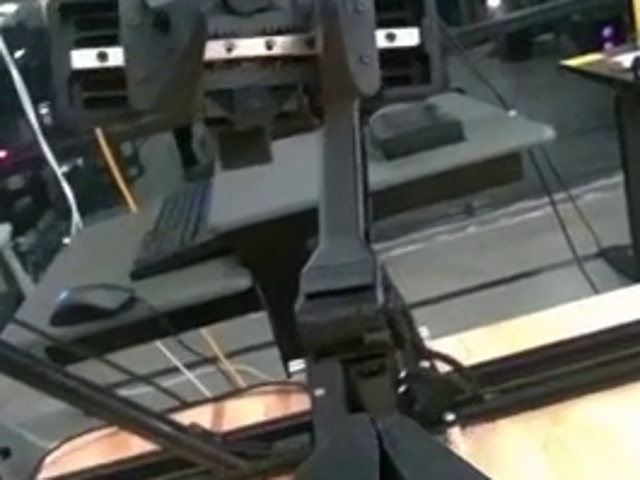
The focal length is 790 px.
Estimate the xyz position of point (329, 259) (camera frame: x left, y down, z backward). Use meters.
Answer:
(-0.008, 0.017, -0.657)

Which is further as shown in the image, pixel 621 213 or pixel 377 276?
pixel 621 213

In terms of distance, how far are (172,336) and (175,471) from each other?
0.36 metres

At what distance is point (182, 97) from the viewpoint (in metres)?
0.39

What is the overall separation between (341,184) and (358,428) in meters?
0.59

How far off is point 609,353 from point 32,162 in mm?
3297

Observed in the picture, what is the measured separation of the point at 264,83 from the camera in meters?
0.41

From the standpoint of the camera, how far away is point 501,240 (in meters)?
3.57

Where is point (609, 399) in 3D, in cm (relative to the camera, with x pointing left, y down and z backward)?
(-24.6, 13.6, -65.7)

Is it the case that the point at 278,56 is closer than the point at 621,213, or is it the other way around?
the point at 278,56

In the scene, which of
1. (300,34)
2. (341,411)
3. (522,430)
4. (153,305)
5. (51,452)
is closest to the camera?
(300,34)

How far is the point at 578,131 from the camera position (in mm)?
3623

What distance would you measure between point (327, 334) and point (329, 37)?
0.31 m

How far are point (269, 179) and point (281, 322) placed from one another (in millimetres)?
235

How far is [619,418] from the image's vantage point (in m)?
0.63

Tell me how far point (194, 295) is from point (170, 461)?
0.36m

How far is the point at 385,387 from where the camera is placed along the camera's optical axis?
0.66 m

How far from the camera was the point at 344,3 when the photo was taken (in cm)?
39.6

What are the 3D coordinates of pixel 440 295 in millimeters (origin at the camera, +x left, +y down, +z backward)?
(-488, 228, -3166)

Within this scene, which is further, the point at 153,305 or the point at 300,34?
the point at 153,305

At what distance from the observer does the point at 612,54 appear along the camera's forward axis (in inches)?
110.06

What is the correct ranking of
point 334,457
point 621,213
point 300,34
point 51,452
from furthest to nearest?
point 621,213 > point 51,452 > point 300,34 > point 334,457

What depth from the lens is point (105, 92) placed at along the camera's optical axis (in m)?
0.39
